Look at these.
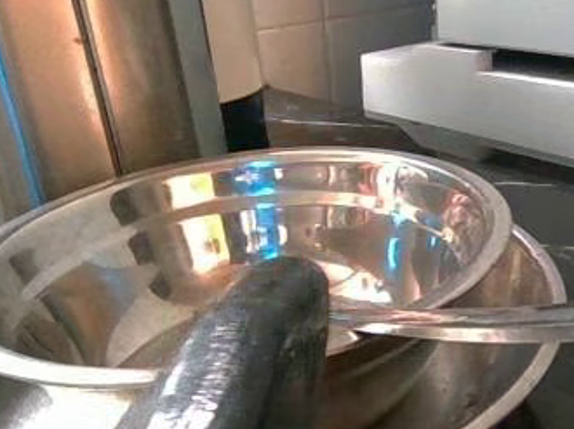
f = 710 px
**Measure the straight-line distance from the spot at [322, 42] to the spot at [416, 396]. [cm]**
46.6 cm.

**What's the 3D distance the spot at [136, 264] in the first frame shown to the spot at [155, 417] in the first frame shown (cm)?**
16.0 cm.

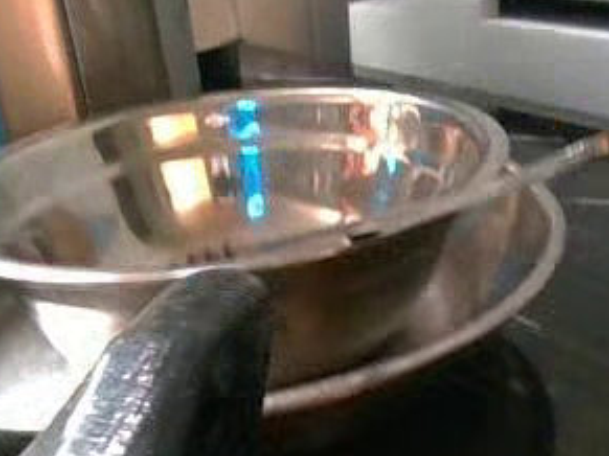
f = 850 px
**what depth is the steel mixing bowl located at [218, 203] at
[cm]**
24.9 cm.

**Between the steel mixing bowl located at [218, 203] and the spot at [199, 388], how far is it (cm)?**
18.2 cm.

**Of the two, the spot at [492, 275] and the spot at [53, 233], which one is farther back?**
The spot at [53, 233].

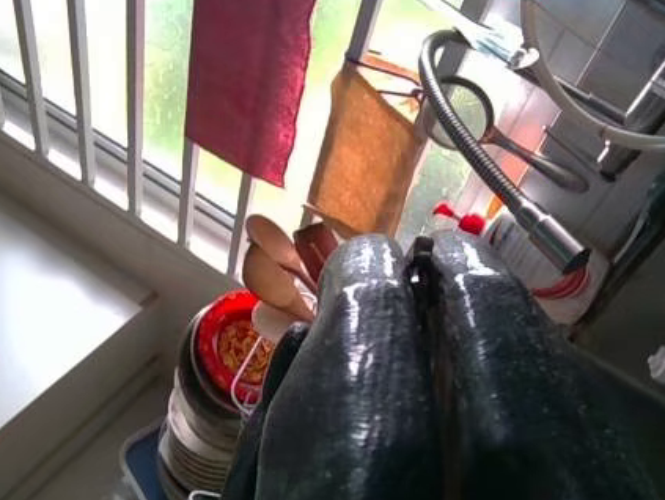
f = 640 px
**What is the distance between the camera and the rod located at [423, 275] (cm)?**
8.0 cm.

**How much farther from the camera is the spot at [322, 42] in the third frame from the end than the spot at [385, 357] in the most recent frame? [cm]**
53.4 cm.

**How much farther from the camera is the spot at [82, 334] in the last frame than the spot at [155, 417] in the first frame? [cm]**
97.4 cm.

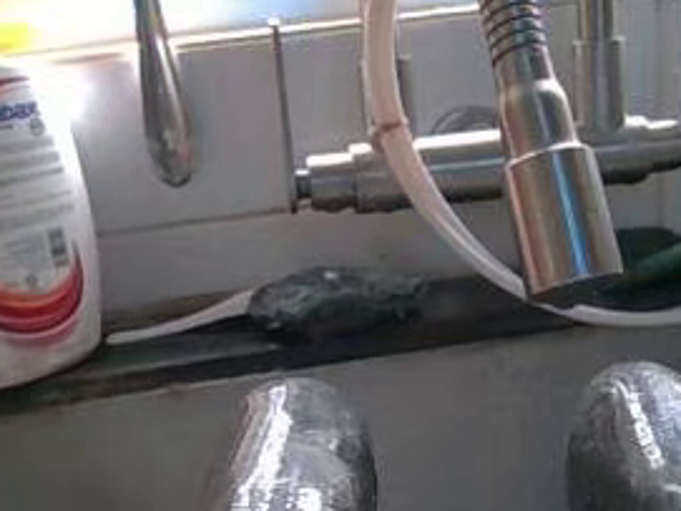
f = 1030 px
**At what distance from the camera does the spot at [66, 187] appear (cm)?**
42.3 cm.

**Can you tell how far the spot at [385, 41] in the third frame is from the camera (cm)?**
67.1 cm.

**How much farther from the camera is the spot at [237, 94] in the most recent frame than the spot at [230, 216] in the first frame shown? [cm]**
23.0 cm.

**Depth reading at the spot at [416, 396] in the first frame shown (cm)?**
17.1 cm.

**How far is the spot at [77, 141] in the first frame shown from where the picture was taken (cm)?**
29.8 cm.

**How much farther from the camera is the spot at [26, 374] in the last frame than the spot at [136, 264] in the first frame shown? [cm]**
18.9 cm.

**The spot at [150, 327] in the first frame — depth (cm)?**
21.1 cm.

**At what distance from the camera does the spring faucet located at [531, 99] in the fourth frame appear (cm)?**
23.2 cm.

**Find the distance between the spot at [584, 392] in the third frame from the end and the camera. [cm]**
20.3 cm.

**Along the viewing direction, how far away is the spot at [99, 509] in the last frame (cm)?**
41.4 cm.

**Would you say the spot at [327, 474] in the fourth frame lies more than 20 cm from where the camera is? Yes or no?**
No.

